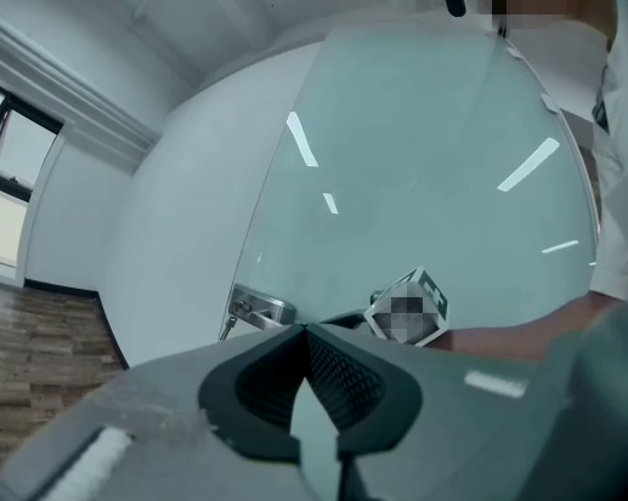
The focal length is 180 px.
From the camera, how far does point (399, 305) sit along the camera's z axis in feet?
0.58

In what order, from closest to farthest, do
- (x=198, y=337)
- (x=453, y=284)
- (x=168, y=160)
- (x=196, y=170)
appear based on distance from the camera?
(x=453, y=284), (x=198, y=337), (x=196, y=170), (x=168, y=160)

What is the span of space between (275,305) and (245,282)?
10.7 centimetres

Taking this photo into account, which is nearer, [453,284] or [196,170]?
[453,284]

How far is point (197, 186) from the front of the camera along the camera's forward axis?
70.2cm

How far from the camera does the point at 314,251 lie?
0.39 meters

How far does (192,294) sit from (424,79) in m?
1.02

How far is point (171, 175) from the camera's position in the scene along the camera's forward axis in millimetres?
885

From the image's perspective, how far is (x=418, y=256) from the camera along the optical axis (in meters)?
0.32

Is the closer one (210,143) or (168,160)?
(210,143)

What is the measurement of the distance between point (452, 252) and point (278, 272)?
0.35 metres

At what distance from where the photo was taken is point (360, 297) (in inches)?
13.58

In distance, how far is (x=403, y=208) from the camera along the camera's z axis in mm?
347

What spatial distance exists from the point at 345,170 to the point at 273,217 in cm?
20.9

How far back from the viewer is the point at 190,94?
63.69 inches

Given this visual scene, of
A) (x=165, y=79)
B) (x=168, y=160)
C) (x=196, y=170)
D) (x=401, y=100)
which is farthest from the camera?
(x=165, y=79)

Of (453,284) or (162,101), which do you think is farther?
(162,101)

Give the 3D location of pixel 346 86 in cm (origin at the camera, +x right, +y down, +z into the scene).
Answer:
(11.7, -52.1, 45.3)

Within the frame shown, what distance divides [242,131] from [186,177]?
0.40 metres

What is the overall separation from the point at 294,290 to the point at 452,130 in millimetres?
530

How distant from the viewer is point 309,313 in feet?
1.22

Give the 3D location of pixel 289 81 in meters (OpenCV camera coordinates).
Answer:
(-0.100, -0.791, 0.648)

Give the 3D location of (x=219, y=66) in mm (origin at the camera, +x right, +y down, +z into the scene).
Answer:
(-1198, -2391, 1497)
